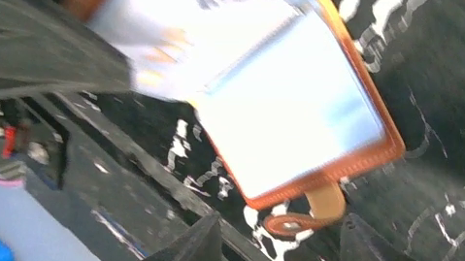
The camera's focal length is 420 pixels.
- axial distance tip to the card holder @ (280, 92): 6.9 cm
